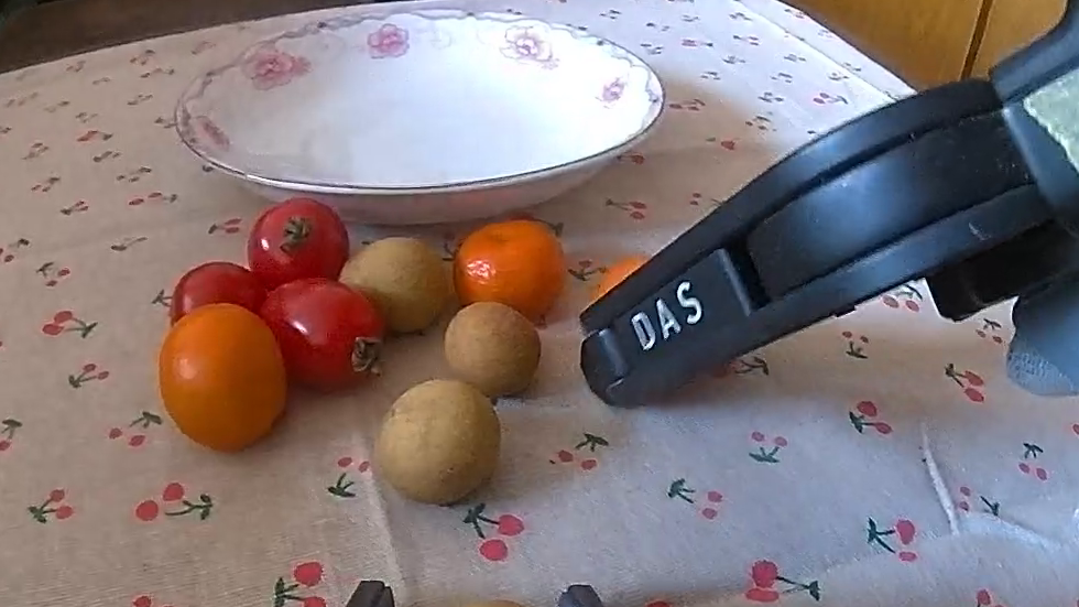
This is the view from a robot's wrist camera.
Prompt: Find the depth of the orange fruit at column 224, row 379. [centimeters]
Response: 19.2 cm

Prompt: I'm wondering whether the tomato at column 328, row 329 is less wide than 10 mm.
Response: Nope

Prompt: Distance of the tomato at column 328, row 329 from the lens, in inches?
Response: 8.2 in

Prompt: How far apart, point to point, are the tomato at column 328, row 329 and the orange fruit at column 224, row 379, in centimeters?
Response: 3.1 cm

